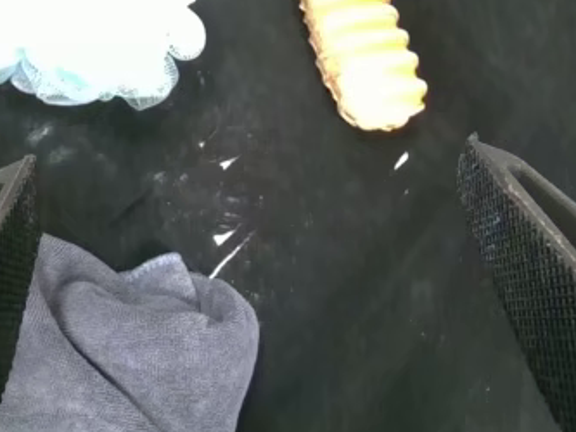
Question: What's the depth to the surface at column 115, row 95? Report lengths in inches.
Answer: That's 12.0 in.

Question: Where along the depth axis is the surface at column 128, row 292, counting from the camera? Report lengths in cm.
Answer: The camera is 24.7 cm from the surface at column 128, row 292.

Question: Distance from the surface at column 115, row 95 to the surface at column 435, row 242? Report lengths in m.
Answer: ~0.225 m

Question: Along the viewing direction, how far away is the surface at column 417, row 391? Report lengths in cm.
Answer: Roughly 34.2 cm from the viewpoint.

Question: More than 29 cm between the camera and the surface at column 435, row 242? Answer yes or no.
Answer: Yes

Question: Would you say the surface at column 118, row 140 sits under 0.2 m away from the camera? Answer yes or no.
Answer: No

